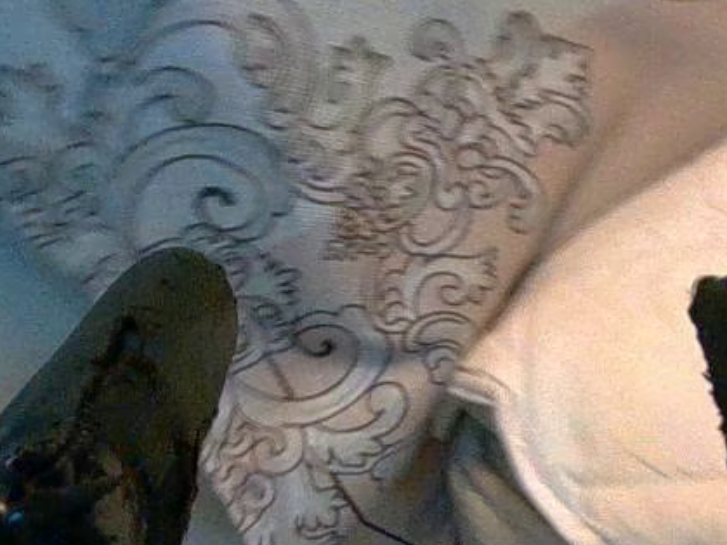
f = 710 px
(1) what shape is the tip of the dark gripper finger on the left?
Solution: the tip is rounded.
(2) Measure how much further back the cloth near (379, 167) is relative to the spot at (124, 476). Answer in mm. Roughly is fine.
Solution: 170 mm.
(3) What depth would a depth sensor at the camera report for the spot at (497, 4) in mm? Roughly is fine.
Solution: 236 mm.
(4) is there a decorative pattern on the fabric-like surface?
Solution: yes, a swirly one
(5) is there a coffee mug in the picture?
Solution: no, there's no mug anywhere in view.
